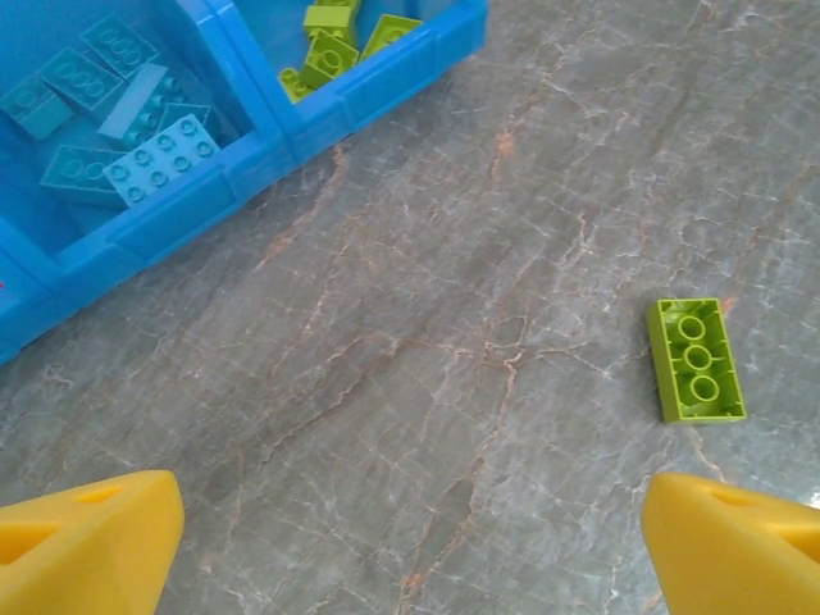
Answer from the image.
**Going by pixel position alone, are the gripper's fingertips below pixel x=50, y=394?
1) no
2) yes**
2)

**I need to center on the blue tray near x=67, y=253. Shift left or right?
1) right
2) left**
2)

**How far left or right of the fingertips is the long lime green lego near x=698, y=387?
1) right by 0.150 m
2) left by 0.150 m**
1)

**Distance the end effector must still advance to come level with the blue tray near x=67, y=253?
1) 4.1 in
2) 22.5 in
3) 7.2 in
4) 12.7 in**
3)

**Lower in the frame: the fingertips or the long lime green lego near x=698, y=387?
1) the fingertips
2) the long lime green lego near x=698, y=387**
1)

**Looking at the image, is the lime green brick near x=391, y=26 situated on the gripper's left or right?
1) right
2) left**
2)

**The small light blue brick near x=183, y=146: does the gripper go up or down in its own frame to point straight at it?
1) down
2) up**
2)

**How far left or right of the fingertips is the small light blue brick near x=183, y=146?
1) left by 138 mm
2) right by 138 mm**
1)

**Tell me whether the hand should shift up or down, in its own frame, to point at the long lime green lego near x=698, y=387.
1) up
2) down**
2)

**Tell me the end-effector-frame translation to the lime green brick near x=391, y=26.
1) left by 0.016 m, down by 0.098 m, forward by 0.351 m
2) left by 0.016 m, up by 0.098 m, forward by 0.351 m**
2)

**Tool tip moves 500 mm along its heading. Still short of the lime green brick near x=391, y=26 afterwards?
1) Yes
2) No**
2)

